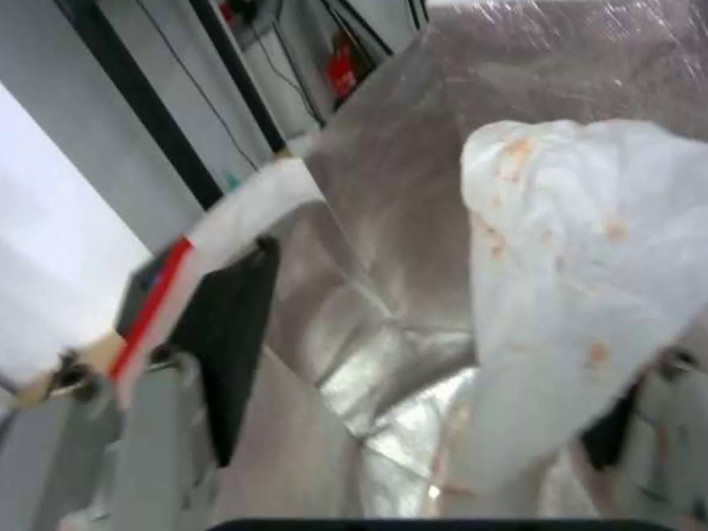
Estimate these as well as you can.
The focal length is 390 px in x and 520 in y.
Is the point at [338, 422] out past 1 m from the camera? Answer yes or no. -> No
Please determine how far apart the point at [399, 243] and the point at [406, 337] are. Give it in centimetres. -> Around 9.5 cm, point to point.
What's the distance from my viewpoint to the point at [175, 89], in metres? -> The camera is 1.047 m from the point at [175, 89].
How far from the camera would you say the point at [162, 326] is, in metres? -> Maybe 0.234 m.
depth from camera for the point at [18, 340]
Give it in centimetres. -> 91.6 cm from the camera.
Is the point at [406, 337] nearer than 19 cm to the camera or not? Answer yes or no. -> No
